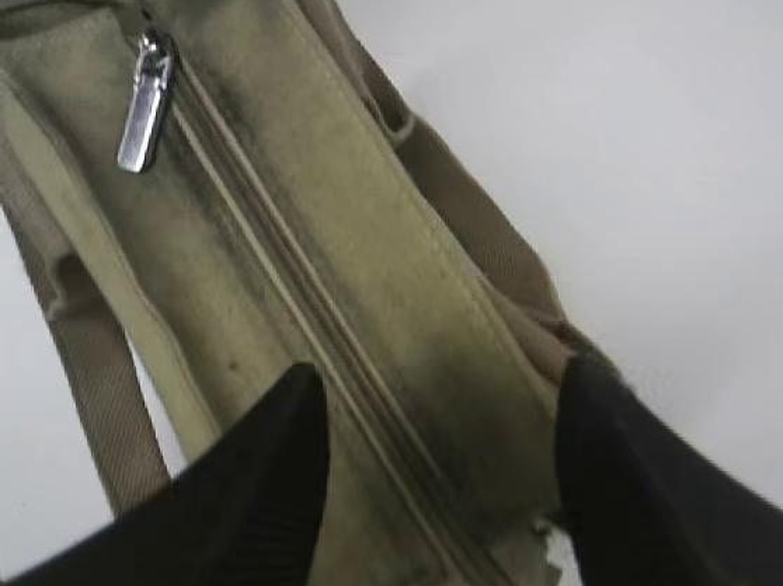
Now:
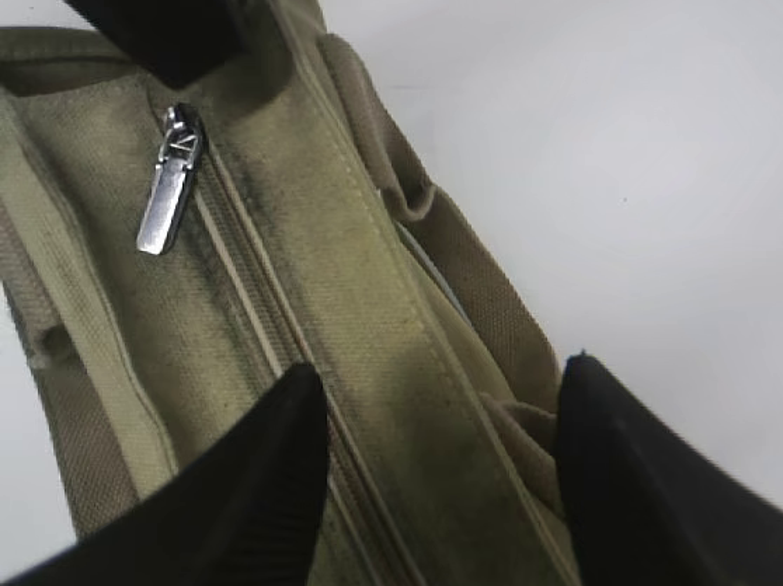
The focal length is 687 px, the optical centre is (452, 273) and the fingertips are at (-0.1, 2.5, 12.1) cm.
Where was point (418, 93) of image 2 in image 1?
[407, 58]
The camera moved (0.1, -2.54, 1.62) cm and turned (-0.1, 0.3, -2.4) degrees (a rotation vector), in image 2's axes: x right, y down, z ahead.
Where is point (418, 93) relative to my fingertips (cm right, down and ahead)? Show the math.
In image 1: (407, 58)
Lens distortion: small
With the camera's turn undone = (407, 58) rotated by (0.1, -0.3, 2.4) degrees = (412, 55)
Parallax in y = 55 - 93 = -38 px
Pixels from centre = 55 - 273 = -218 px
Depth = (focal length · move down - pixels from centre · move ahead) / parallax = (687 · (-2.54) - (-218) · 1.62) / (-38) = (-1744.98 - (-353.16)) / (-38) = -1391.82 / (-38) = 36.6 cm
Right of the camera = (x - centre x) · depth / focal length = (418 - 452) · 36.6 / 687 = -1.8 cm
Down from the camera = (y - centre y) · depth / focal length = (93 - 273) · 36.6 / 687 = -9.6 cm
From the fingertips = (right, down, depth) - fingertips = (-1.8, -9.6, 36.6) - (-0.1, 2.5, 12.1) = (-1.7, -12.1, 24.5) cm
Is that point where the fingertips would close? no
